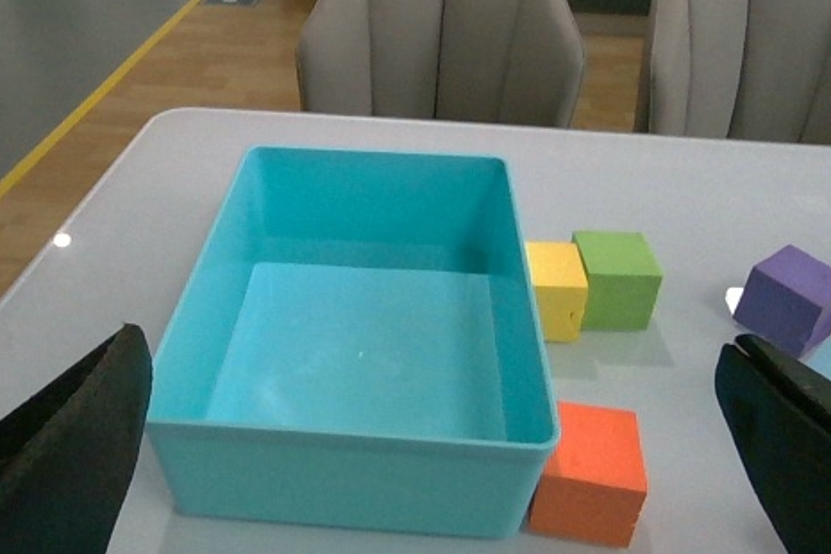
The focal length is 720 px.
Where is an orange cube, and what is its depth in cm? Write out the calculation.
Location: (588, 499)
Opposite edges: (579, 538), (611, 410)
Size in pixels = sqrt((611 - 579)^2 + (538 - 410)^2) = 132 px
Actual size: about 8.0 cm
Distance = focal length * actual size / size in pixels = 720 * 8.0 / 132 = 43.6 cm
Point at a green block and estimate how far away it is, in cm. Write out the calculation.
Location: (624, 276)
Opposite edges: (617, 233), (617, 329)
Size in pixels = 329 - 233 = 96 px
Actual size: about 8.1 cm
Distance = focal length * actual size / size in pixels = 720 * 8.1 / 96 = 60.8 cm
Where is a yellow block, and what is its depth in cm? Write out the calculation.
Location: (553, 261)
Opposite edges: (552, 241), (570, 339)
Size in pixels = sqrt((570 - 552)^2 + (339 - 241)^2) = 100 px
Actual size: about 8.2 cm
Distance = focal length * actual size / size in pixels = 720 * 8.2 / 100 = 59.0 cm
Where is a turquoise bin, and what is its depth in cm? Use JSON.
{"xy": [351, 363], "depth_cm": 56.9}
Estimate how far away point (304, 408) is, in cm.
53.0
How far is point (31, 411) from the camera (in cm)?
8.0
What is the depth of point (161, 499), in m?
0.466
